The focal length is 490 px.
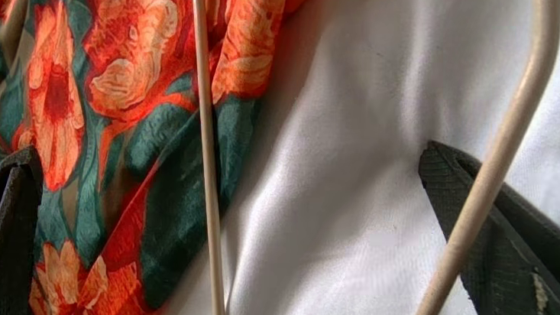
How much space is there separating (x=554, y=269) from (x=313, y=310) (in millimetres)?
62

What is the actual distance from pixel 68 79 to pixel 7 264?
0.570 ft

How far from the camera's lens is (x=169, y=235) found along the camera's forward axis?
6.53 inches

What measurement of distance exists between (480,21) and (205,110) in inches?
3.22

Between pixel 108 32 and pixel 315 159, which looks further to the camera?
pixel 108 32

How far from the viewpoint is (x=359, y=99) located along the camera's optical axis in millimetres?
121

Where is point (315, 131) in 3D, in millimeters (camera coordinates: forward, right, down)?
(130, 8, -6)

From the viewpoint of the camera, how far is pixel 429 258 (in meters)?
0.109

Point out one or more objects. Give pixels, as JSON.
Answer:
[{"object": "hanger", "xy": [506, 141]}]

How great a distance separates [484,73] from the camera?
3.99 inches

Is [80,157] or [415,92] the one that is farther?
[80,157]

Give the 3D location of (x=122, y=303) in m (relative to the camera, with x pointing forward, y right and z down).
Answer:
(0.184, -0.062, 0.057)

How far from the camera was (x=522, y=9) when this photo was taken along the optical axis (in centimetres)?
9.7

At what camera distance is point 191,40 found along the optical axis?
0.167 meters

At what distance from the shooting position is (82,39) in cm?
20.1

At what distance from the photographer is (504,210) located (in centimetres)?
9.0

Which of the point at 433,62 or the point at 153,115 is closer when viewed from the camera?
the point at 433,62

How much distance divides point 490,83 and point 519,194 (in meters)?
0.022
